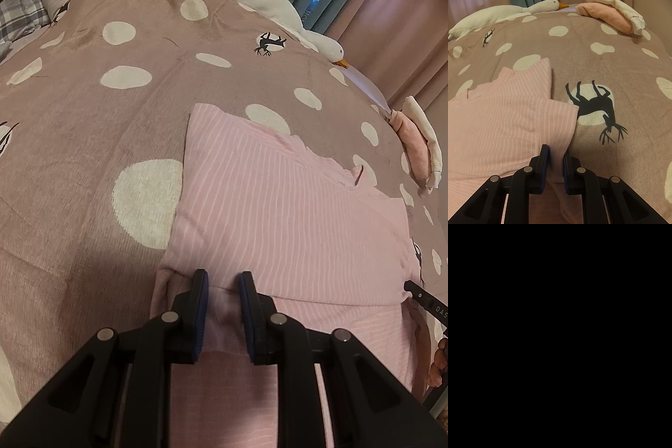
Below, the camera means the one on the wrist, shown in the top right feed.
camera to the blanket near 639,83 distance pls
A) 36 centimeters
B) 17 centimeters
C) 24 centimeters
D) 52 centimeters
B)
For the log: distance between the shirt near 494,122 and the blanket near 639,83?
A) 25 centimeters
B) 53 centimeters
A)
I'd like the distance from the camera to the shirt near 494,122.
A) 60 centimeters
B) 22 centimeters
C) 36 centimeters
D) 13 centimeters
D)
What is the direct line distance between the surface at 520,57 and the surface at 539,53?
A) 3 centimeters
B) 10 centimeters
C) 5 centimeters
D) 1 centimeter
C)
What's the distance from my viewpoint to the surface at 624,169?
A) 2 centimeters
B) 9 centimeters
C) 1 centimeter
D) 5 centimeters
B)
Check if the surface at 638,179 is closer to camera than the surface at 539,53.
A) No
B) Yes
B)
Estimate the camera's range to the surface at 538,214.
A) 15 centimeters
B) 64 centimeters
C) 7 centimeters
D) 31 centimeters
C)
